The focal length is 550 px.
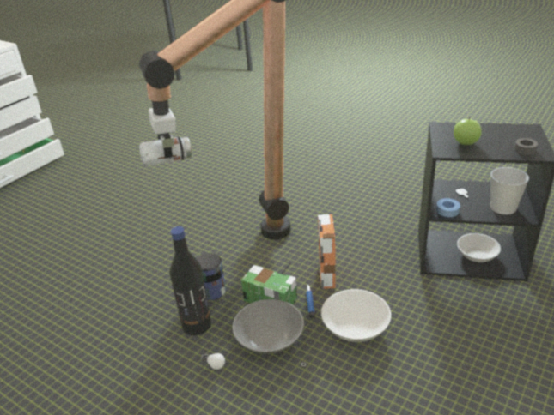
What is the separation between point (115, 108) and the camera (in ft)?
8.616

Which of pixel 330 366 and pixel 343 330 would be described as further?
pixel 343 330

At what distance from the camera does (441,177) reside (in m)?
1.925

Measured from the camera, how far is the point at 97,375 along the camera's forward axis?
128.9cm

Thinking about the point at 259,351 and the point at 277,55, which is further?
the point at 277,55

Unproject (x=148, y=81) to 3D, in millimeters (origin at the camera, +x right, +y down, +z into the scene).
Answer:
(-302, -297, 1288)

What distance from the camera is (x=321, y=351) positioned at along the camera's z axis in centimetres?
130.4

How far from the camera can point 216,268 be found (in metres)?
1.423

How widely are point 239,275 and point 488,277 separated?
684 mm

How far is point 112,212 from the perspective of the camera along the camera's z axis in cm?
187.0

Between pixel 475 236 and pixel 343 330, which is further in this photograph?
pixel 475 236

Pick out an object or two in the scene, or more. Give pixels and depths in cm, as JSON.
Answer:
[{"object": "bottle", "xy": [189, 287], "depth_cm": 128.5}, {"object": "bowl", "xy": [356, 315], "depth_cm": 138.9}, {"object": "box", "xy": [326, 250], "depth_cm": 141.2}, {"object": "bulb", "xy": [214, 360], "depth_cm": 126.1}]

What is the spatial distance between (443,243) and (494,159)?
389 millimetres

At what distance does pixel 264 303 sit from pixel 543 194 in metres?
0.740

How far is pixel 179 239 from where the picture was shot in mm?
1235

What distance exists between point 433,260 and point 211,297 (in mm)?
628

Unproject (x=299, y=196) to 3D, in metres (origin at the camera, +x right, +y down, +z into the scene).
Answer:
(0.076, -0.037, 1.877)

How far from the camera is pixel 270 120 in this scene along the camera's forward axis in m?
1.487
